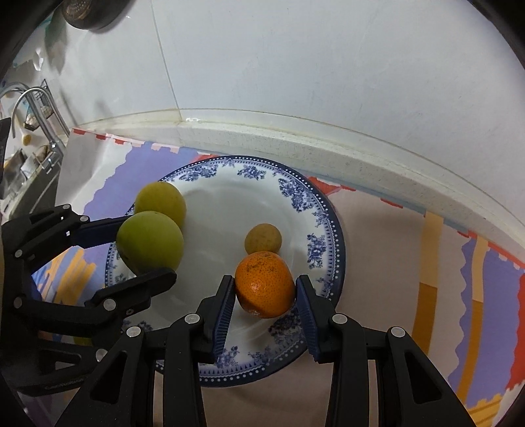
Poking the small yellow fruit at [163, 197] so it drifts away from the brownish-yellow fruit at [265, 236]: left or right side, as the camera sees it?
right
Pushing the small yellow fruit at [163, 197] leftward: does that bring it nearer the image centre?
no
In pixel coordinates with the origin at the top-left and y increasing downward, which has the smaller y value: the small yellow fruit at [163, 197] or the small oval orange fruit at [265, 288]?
the small yellow fruit
